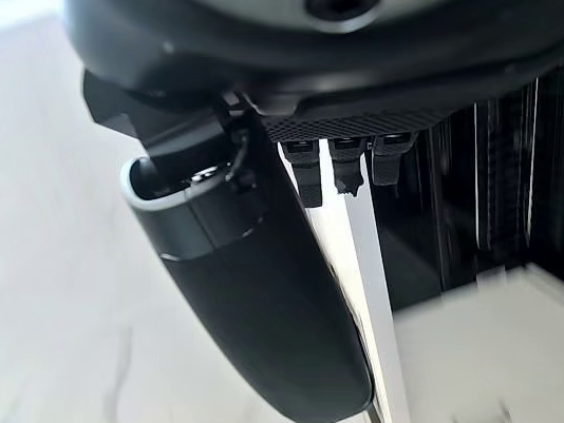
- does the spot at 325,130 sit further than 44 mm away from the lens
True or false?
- true
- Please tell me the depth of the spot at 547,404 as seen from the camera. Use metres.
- 0.757 m
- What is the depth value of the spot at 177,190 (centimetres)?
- 6.3 cm
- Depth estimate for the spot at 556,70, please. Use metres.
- 0.450 m
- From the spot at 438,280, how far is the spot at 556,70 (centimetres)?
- 37.8 cm
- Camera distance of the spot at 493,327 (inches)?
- 25.0 in
